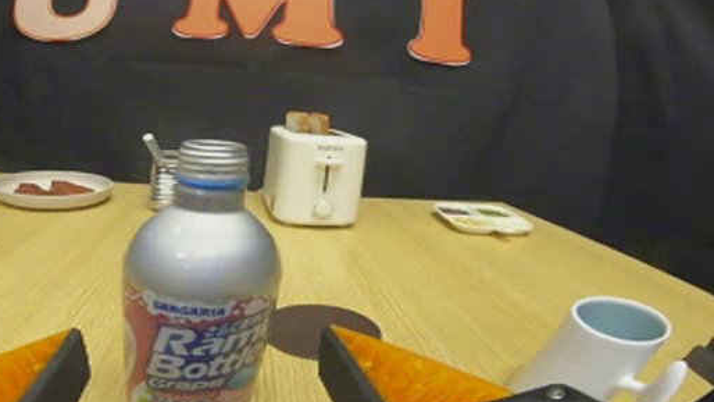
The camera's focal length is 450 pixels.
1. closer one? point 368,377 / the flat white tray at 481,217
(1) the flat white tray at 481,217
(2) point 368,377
(2) point 368,377
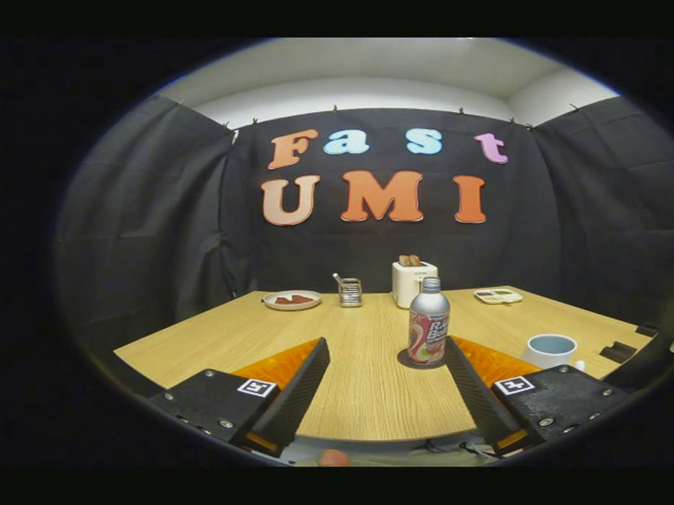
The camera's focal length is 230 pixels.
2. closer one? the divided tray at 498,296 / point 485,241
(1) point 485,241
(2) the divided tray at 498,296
(2) the divided tray at 498,296
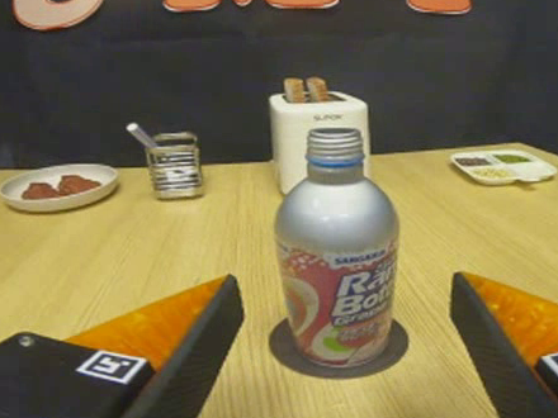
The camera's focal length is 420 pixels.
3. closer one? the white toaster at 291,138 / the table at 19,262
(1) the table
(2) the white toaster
(1) the table
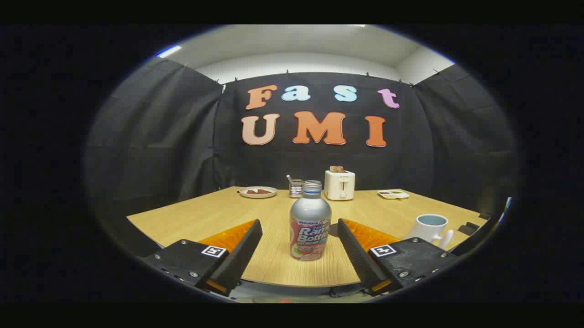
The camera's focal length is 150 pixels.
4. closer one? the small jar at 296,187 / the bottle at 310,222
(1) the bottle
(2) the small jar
(1) the bottle
